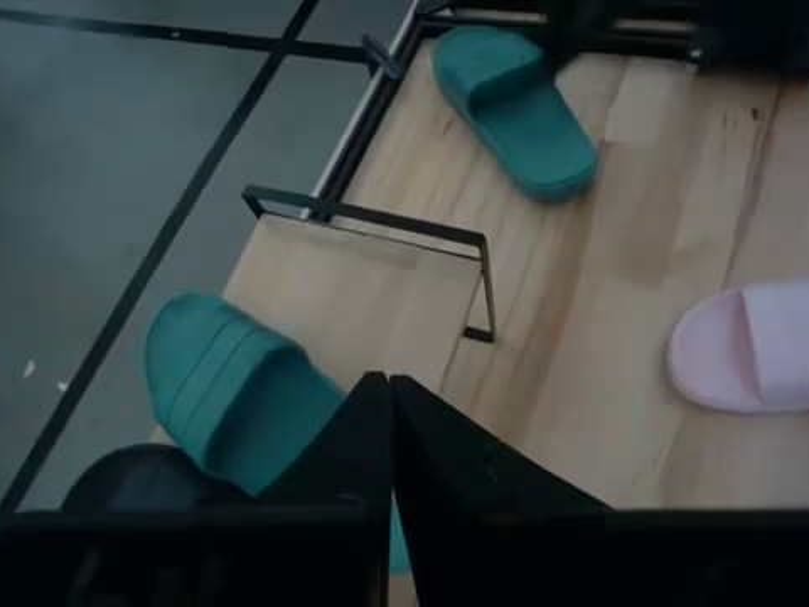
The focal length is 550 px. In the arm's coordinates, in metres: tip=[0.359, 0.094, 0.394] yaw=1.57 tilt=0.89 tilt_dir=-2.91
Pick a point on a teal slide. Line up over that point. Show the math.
Teal slide: pixel (233, 397)
Where the gripper would land: (490, 559)
Error right in the picture: about -0.134 m
Error up in the picture: about 0.081 m
Picture right, in the arm's axes = (cos(yaw), sin(yaw)) = (cos(1.57), sin(1.57)) = (0.001, 1.000)
Picture up, in the arm's axes = (-sin(yaw), cos(yaw)) = (-1.000, 0.001)
Move = error right * picture right + error up * picture up = -0.134 * (0.001, 1.000) + 0.081 * (-1.000, 0.001) = (-0.081, -0.134) m
Goal = tip + move = (0.359, 0.094) + (-0.081, -0.134) = (0.278, -0.040) m
Length of the move = sqrt((-0.081)^2 + (-0.134)^2) = 0.157 m
Lined up before moving (within 0.02 m)? 0.157 >= 0.02, so no
